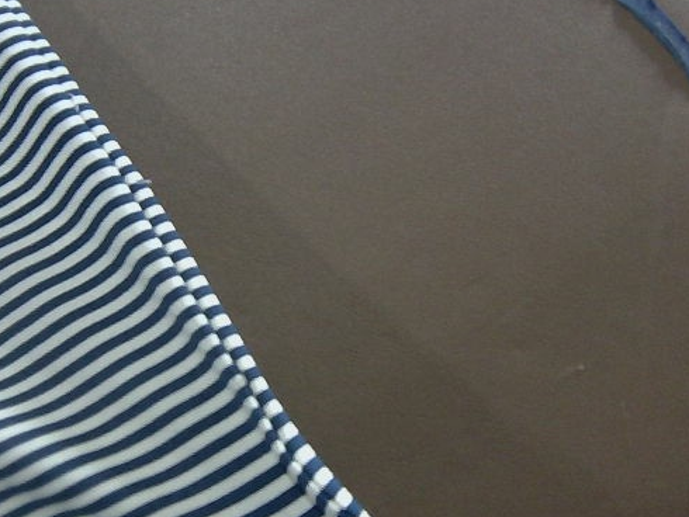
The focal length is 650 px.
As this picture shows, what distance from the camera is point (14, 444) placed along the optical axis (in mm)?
170

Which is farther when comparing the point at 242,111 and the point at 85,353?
the point at 242,111

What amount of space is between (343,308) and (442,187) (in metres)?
0.049

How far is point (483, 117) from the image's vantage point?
0.683 feet

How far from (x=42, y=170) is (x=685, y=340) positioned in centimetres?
19.6

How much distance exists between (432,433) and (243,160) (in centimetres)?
10.1

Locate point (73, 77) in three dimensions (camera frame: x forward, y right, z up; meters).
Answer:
(0.210, -0.090, 0.060)

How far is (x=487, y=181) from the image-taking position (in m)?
0.205

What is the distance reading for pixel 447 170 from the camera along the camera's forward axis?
0.675ft

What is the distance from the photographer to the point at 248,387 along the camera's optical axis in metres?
0.170

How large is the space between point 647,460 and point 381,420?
0.252ft

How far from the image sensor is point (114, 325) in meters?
0.178

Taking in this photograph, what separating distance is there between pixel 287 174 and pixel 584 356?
105 mm

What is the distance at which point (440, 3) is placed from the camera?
0.214m

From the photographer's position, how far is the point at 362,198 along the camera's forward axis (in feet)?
0.670

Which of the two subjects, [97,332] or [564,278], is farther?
[564,278]

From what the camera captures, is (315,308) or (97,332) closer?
(97,332)

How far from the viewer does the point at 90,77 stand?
210mm

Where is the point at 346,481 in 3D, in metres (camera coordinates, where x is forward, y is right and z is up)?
(0.192, 0.001, -0.065)

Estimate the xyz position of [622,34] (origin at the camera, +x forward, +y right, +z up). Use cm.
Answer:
(21.2, 9.0, 7.3)

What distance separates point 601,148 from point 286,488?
139 mm
